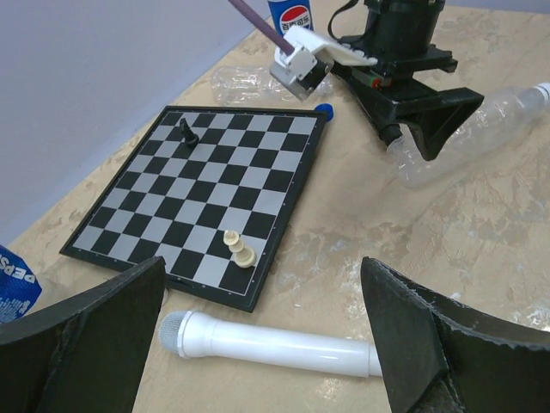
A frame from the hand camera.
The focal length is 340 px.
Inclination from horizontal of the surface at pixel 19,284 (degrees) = 78
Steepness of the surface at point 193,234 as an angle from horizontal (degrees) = 0
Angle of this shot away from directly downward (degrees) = 38
